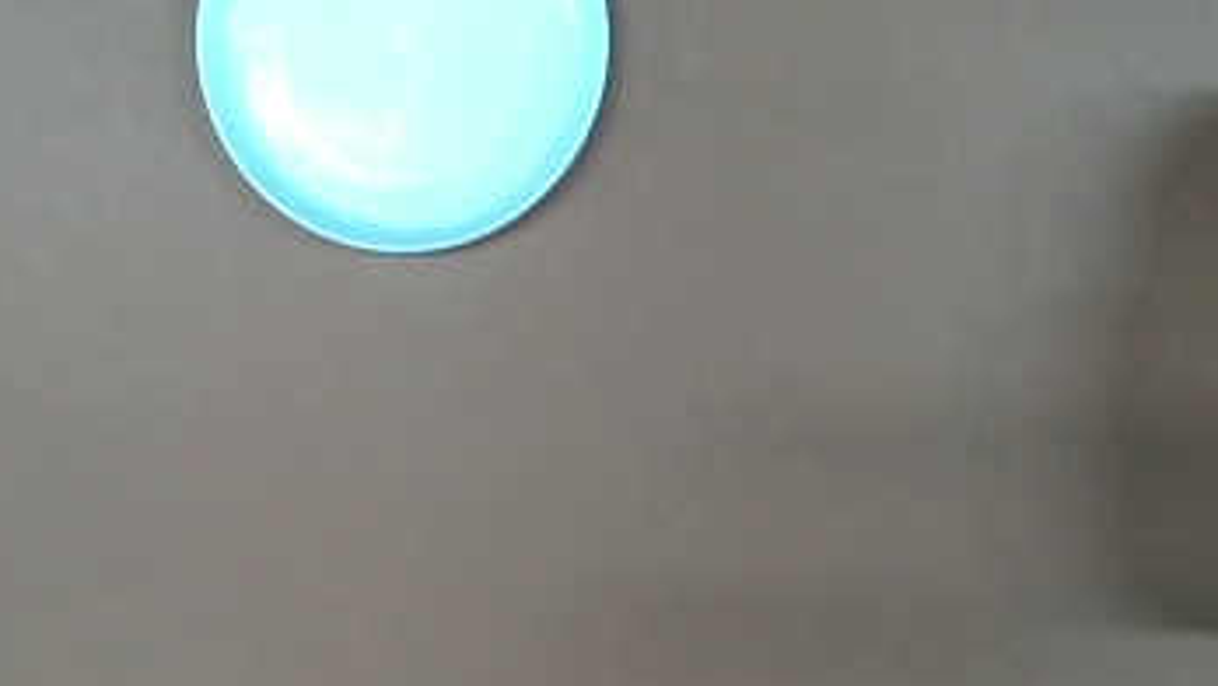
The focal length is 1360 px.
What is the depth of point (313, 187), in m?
0.625
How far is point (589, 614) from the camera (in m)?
0.665
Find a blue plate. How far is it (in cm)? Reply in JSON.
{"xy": [400, 26], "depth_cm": 61.6}
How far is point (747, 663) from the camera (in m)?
0.667
